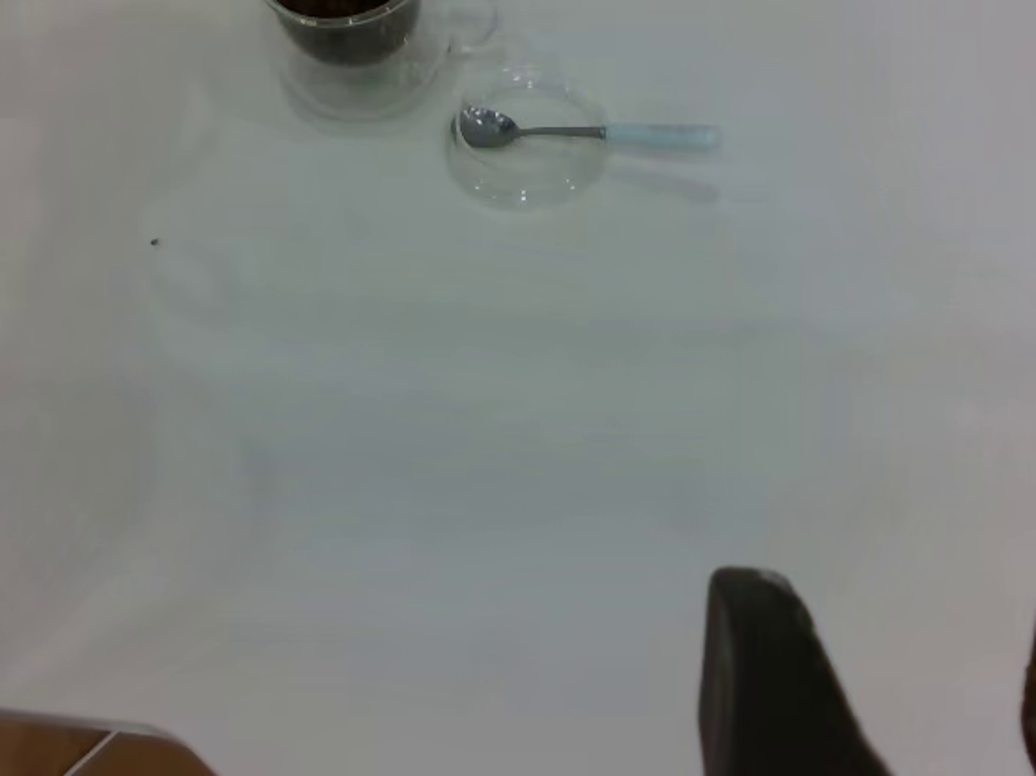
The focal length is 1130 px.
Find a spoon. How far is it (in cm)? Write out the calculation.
Location: (487, 129)
Opposite edges: (458, 126), (718, 131)
Apparent span = sqrt((718 - 458)^2 + (131 - 126)^2) = 260 px
Physical span ≈ 13.6 cm
Depth = focal length * physical span / apparent span = 1130 * 13.6 / 260 = 59.1 cm
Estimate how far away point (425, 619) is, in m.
0.475
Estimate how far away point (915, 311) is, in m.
0.535
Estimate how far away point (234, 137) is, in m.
0.617
